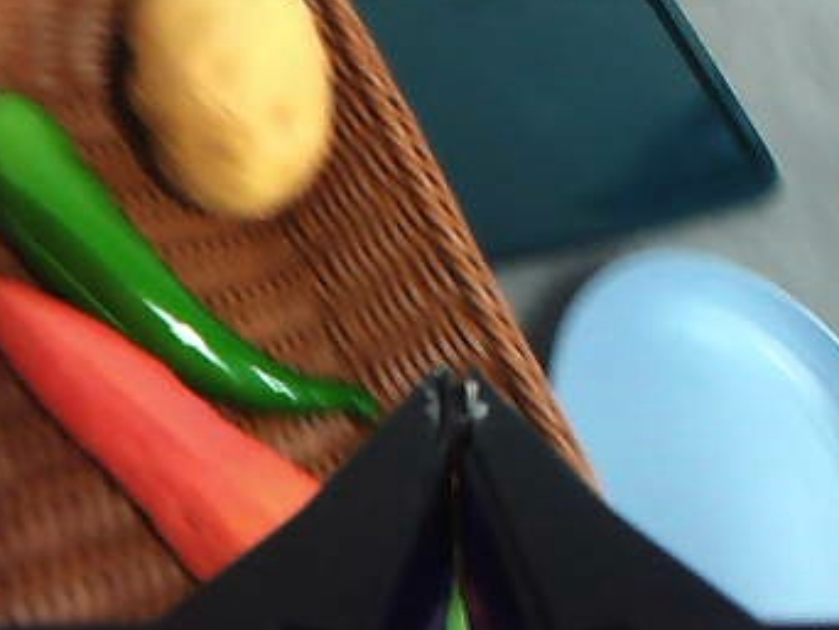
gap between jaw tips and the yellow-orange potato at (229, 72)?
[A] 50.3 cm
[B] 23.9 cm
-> B
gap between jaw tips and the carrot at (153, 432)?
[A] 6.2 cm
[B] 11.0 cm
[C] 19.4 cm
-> C
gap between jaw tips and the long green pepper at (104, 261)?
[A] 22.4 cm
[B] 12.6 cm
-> A
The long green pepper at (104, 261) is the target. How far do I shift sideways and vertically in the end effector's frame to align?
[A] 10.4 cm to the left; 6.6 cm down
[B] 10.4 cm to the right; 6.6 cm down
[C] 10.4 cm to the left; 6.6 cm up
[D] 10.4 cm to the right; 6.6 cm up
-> A
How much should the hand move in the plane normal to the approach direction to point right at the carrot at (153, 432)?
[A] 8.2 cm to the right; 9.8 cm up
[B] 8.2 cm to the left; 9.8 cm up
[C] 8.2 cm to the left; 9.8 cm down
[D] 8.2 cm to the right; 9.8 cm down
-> C
